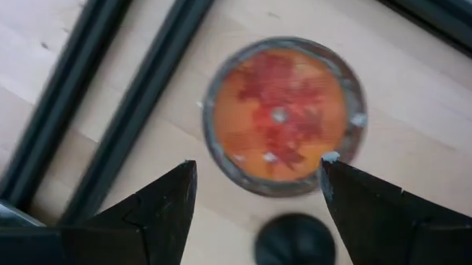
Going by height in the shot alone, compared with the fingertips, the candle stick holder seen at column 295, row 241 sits lower.
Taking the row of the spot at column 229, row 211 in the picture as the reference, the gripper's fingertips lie above it.
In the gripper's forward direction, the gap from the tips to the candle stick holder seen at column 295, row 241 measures 2.8 in.
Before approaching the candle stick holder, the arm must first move 1.6 in to the right and 4.3 in down.
